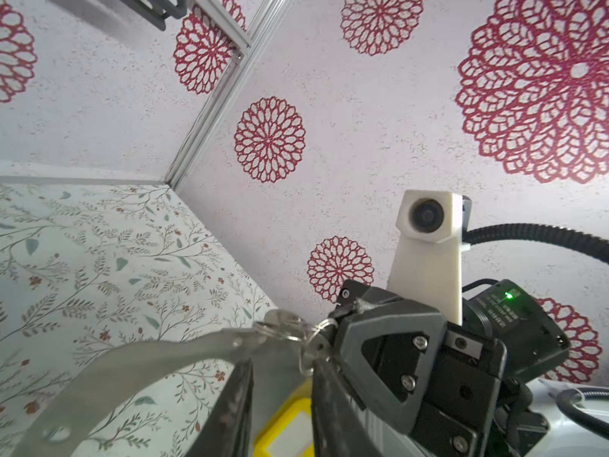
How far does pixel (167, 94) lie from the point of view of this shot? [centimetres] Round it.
57 centimetres
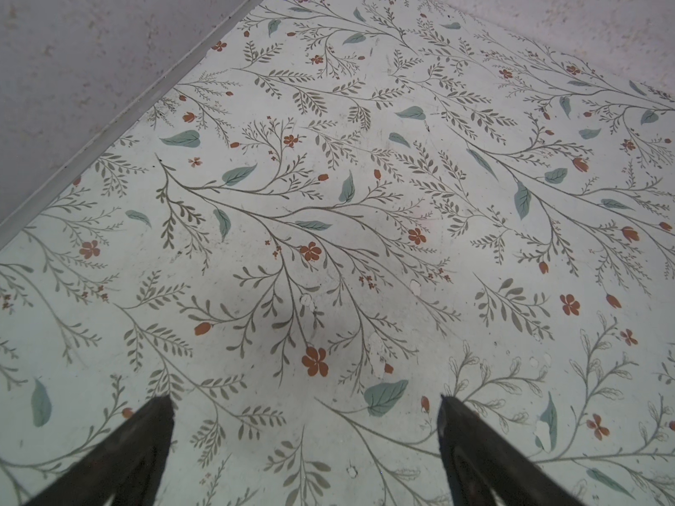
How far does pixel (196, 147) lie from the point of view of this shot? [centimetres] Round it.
24 centimetres
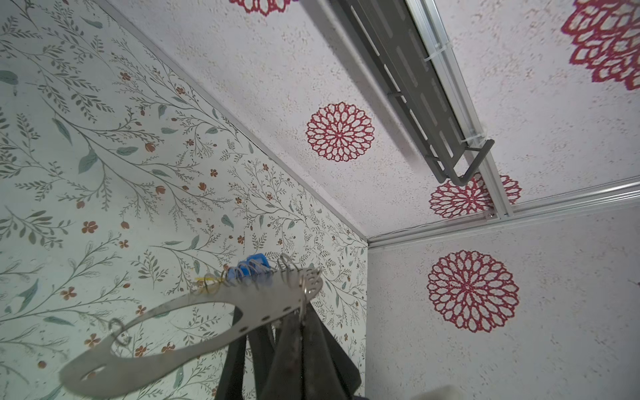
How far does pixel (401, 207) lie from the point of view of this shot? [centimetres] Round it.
73 centimetres
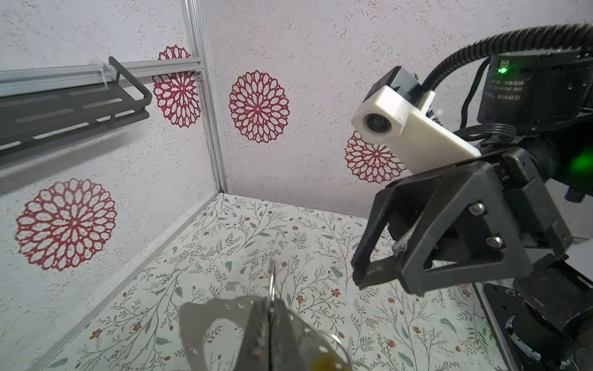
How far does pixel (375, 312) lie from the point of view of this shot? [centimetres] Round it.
45 centimetres
